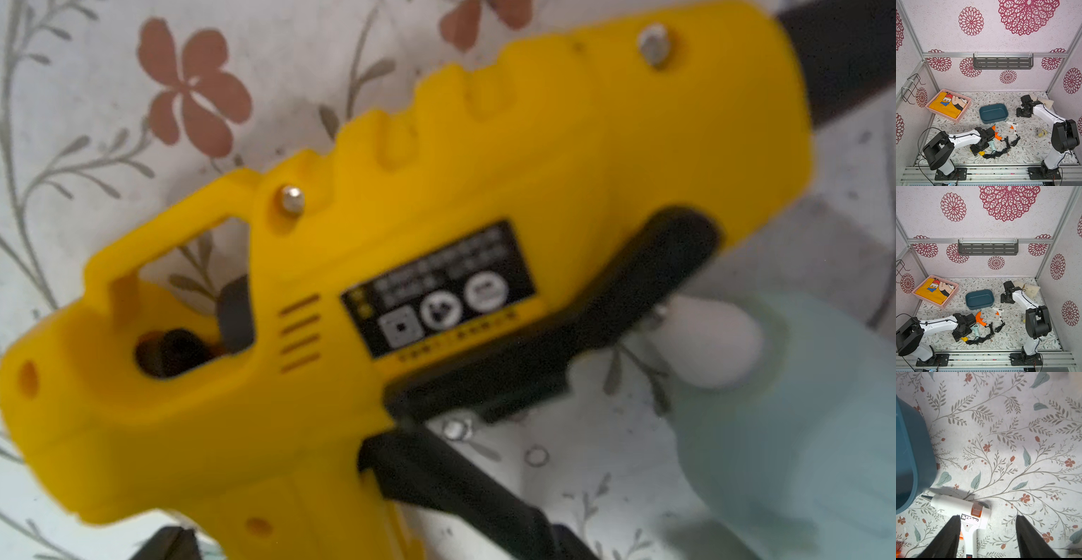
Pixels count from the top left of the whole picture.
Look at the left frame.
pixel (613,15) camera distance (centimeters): 7
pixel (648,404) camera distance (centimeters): 9
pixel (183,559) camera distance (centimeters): 8
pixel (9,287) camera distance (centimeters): 8
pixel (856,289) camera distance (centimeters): 9
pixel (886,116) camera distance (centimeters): 8
